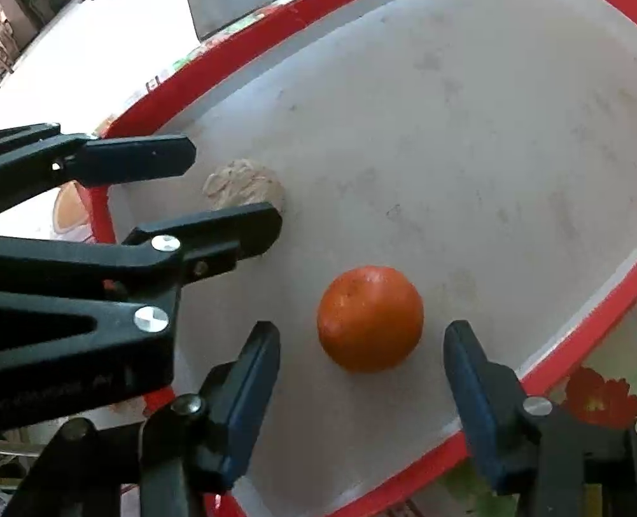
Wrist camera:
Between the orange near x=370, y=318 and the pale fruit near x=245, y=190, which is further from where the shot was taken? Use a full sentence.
Comparing how far the pale fruit near x=245, y=190 and the orange near x=370, y=318 are from the camera, the farther is the pale fruit.
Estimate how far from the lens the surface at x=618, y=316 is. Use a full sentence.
The range from the camera to the surface at x=618, y=316 is 3.4 inches.
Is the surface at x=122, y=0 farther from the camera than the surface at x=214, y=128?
Yep
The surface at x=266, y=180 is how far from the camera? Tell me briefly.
The surface at x=266, y=180 is at a depth of 5.6 inches.
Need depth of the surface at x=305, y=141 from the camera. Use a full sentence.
The camera is separated from the surface at x=305, y=141 by 6.7 inches.
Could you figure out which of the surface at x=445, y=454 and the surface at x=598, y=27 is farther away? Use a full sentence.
Between the surface at x=445, y=454 and the surface at x=598, y=27, the one lying at greater depth is the surface at x=598, y=27.
